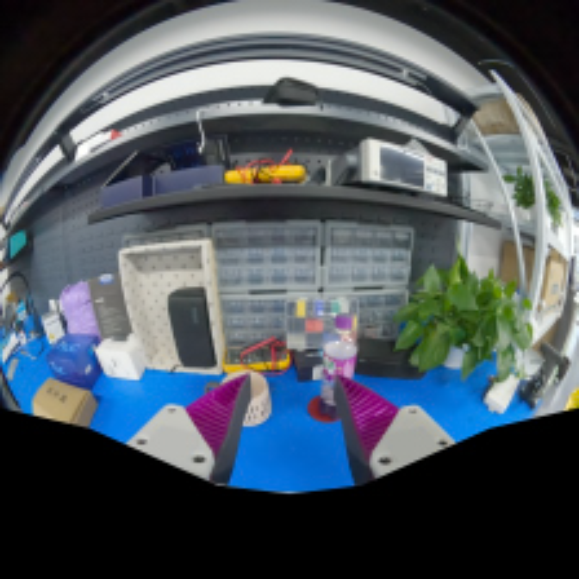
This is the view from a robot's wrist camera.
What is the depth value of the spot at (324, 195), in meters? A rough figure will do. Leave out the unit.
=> 0.40
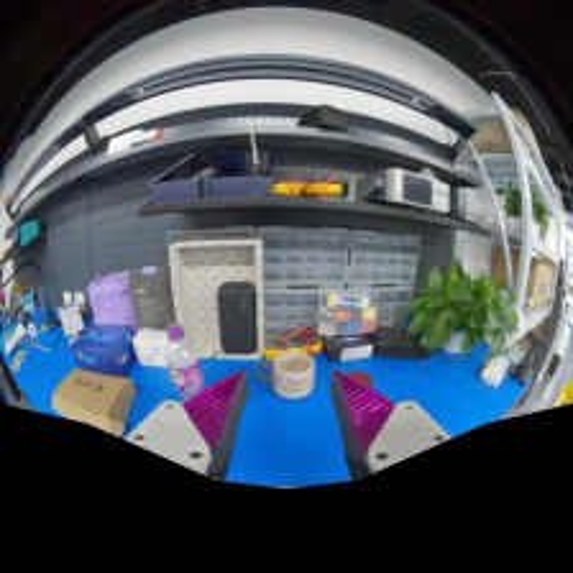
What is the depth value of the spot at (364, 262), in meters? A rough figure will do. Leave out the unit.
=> 0.69
